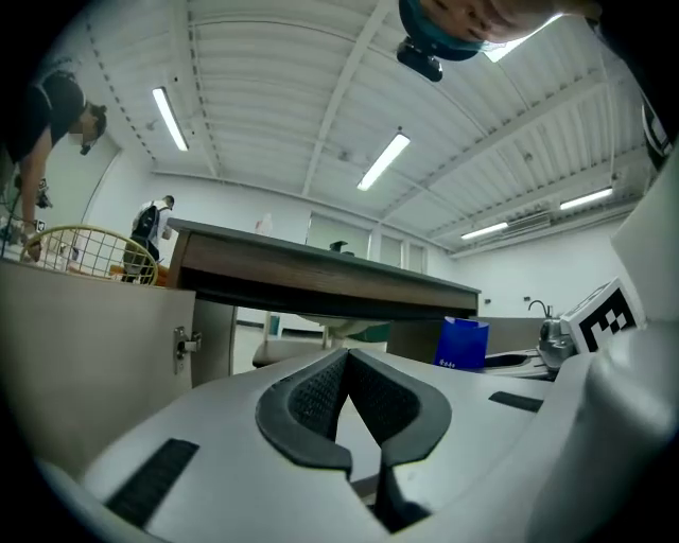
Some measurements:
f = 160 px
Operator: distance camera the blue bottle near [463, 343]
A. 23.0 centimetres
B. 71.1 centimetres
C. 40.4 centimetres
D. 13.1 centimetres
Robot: D
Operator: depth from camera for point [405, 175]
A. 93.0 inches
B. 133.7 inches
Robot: A
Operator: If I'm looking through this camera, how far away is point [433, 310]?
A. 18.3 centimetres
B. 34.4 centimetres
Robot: B
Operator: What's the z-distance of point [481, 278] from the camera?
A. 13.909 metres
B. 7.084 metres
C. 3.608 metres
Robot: C
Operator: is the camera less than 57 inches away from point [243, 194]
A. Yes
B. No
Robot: B
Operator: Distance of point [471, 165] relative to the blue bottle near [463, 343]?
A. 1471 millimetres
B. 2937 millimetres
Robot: B
